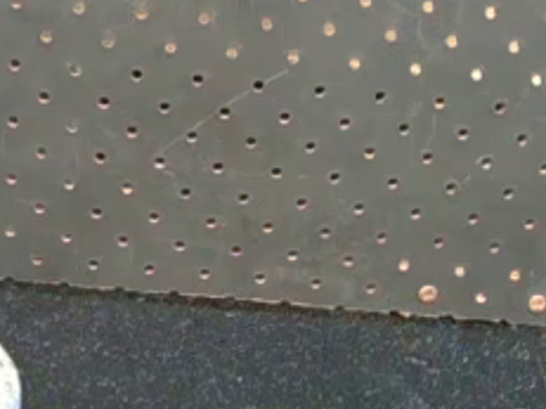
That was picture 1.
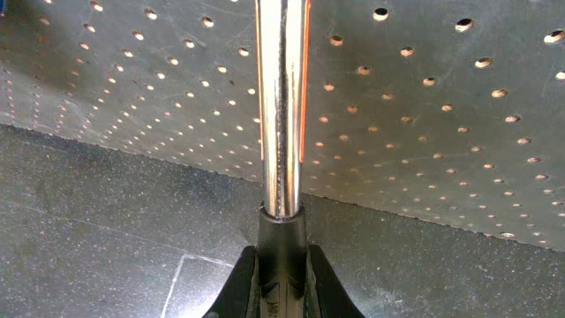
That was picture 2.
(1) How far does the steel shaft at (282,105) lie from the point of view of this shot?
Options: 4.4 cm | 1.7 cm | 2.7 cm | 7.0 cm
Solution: 7.0 cm
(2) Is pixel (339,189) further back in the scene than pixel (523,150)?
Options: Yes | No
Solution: Yes
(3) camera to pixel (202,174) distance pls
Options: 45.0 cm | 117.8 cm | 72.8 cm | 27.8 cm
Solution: 27.8 cm
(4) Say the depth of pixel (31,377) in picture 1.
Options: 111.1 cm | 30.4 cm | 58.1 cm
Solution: 30.4 cm
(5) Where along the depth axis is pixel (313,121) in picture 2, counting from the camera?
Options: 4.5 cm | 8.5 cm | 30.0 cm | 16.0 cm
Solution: 16.0 cm
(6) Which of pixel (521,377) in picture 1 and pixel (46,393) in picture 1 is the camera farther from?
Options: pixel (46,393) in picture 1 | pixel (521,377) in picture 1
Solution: pixel (521,377) in picture 1
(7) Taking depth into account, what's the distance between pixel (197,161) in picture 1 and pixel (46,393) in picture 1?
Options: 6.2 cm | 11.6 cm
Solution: 11.6 cm
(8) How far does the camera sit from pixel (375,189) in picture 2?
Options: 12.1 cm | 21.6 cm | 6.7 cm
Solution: 21.6 cm
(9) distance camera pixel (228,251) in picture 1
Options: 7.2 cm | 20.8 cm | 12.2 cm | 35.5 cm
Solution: 35.5 cm
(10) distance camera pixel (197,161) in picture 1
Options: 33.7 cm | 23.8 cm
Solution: 33.7 cm
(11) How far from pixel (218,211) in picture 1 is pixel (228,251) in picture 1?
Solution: 2.0 cm
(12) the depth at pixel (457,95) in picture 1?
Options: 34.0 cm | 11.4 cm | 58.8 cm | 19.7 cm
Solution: 34.0 cm
